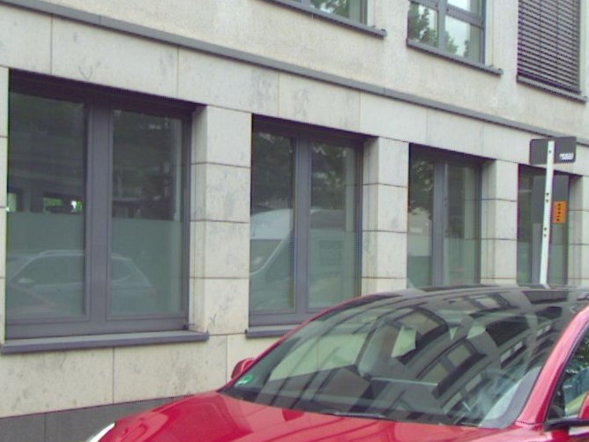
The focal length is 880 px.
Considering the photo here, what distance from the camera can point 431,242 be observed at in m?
11.2

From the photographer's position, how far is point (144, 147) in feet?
39.8

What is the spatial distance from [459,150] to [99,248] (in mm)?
5865

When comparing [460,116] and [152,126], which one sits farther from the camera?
[460,116]

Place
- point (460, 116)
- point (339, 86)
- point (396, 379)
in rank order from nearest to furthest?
1. point (396, 379)
2. point (339, 86)
3. point (460, 116)

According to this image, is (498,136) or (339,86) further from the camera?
(498,136)

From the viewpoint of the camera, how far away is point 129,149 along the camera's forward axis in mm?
11887

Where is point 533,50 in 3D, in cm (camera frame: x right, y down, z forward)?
(318, -224, 1302)

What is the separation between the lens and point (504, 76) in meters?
12.2

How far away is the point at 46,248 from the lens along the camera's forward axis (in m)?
6.68

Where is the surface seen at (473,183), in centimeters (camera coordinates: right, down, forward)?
(230, -48, 1236)

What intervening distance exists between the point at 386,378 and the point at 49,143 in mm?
7118

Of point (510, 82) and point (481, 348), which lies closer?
point (481, 348)

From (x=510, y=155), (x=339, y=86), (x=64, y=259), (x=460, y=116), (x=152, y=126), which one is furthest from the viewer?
(x=510, y=155)

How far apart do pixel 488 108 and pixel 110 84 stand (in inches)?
239

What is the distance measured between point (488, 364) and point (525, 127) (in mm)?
7217

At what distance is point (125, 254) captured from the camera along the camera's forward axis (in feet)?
24.4

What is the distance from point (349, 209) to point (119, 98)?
12.0 ft

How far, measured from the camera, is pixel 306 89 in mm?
8939

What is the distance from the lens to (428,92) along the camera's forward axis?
10803 mm

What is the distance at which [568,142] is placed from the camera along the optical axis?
39.4 feet

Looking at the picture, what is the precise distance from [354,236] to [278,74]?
7.61 ft

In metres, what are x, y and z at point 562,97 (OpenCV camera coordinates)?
(3.71, -1.67, 13.53)
